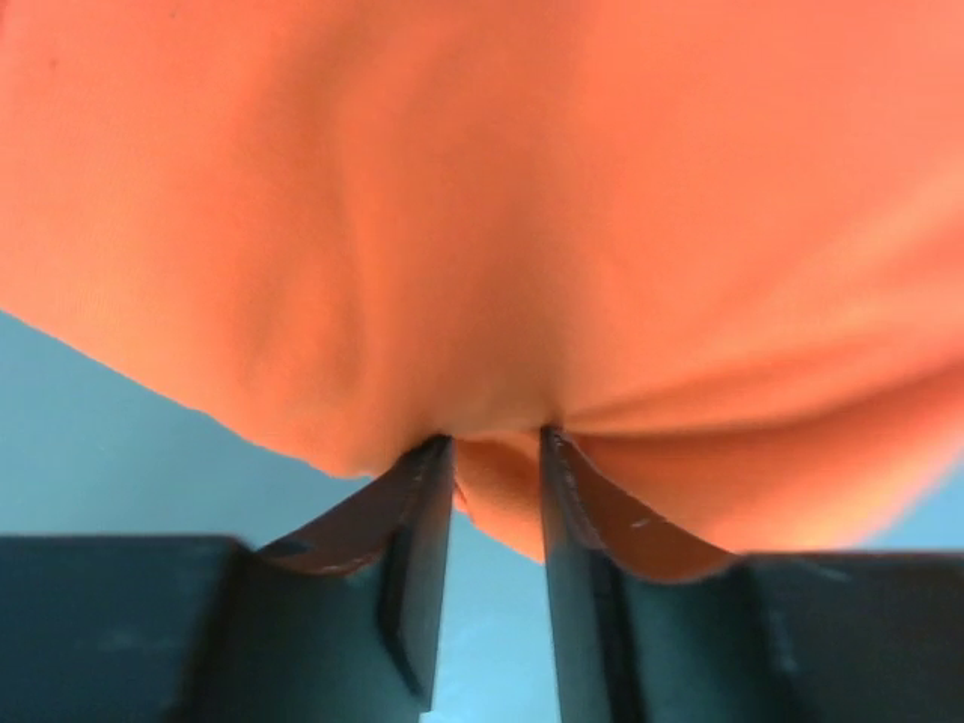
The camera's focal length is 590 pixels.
Along the approach direction, how far must the gripper still advance to reach the orange t-shirt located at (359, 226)?
Answer:
~0.7 inches
does the gripper's pointing line pass within 0.9 inches of the orange t-shirt
(Y/N)
Answer:
N
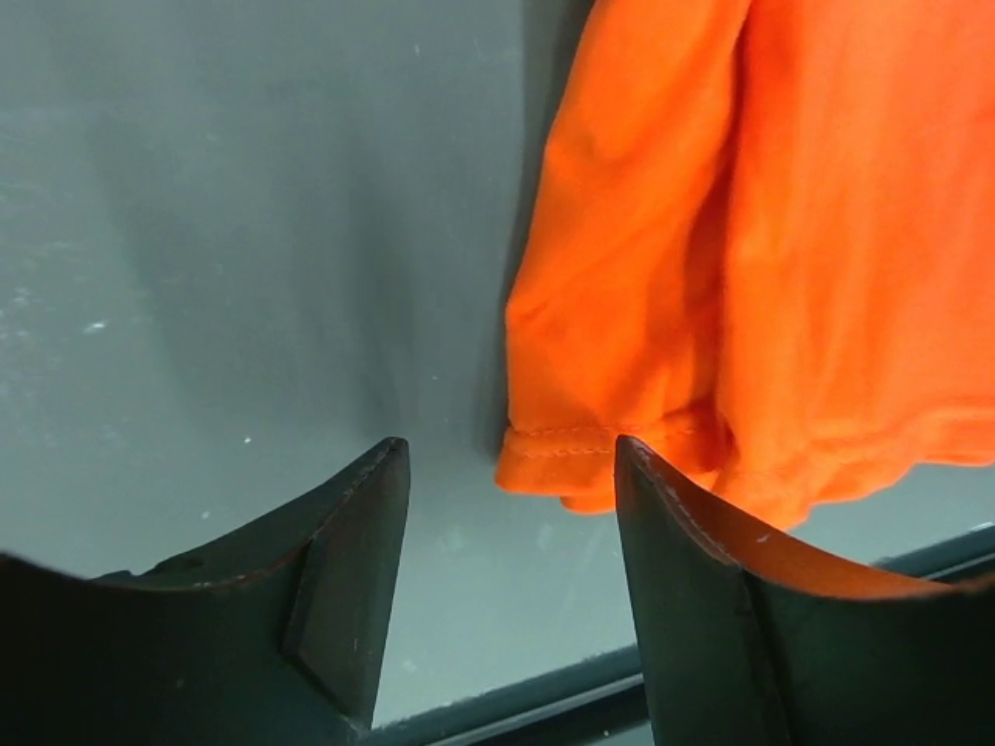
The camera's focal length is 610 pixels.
Along the approach direction, how far must the gripper still advance to reach the fabric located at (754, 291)?
Answer:
~0.8 inches
